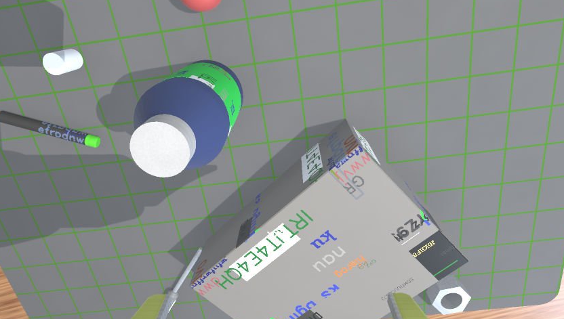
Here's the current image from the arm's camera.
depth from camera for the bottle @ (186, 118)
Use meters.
It's 0.193 meters away.
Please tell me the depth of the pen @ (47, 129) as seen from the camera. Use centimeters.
Somewhere near 29.7 centimeters.
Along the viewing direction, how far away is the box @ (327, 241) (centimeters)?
Approximately 27.2 centimeters.
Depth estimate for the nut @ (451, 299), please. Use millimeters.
Depth: 363 millimeters.
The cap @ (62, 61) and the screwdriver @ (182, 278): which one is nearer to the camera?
The nearer one is the cap.
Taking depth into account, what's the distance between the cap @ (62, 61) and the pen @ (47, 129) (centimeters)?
Around 6.8 centimeters.
